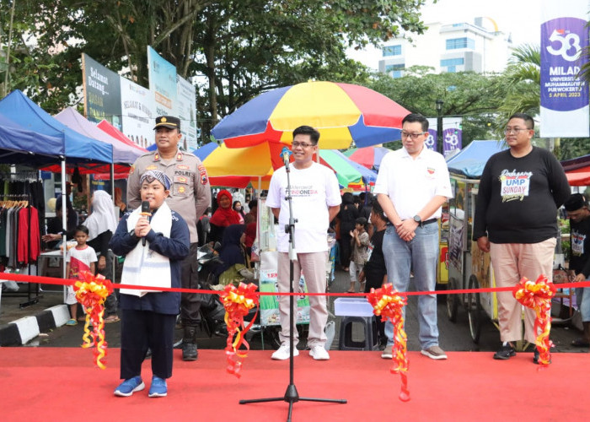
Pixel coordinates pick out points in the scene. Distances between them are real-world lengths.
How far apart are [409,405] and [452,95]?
3512cm

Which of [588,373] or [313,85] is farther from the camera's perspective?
[313,85]

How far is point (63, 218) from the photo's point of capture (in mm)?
9133

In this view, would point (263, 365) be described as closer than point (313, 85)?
Yes

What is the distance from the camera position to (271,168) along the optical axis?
9312mm

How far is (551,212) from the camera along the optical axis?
5.14 metres

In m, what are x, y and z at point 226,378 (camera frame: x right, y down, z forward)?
(-0.53, 1.29, 4.90)

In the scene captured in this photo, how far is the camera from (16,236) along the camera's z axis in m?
8.85

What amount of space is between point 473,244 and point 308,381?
3772 mm

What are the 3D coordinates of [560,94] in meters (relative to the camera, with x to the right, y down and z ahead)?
(4.17, -1.82, 9.99)

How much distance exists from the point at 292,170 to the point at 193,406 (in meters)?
2.10

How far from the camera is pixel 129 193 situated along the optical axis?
5.38 m

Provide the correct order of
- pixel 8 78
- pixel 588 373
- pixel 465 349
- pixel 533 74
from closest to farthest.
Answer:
pixel 588 373 < pixel 465 349 < pixel 8 78 < pixel 533 74

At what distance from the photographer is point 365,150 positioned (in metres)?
22.0

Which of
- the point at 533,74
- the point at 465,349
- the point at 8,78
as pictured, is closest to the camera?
the point at 465,349

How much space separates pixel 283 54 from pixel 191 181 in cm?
1888

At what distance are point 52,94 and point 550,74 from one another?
15409 mm

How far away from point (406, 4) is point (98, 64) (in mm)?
8075

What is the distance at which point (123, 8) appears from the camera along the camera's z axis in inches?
647

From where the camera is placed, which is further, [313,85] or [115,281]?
[115,281]

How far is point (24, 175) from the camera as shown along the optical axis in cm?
933

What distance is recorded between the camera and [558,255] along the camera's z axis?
8.97 metres

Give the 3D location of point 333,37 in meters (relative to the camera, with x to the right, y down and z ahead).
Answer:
(1.21, -5.47, 20.12)
